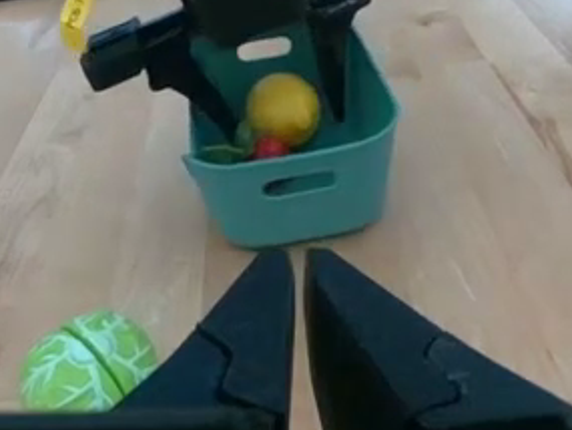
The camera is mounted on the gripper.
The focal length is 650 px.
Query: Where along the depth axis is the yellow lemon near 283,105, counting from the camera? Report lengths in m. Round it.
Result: roughly 0.36 meters
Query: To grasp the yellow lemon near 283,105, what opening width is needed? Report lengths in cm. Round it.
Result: roughly 4 centimeters
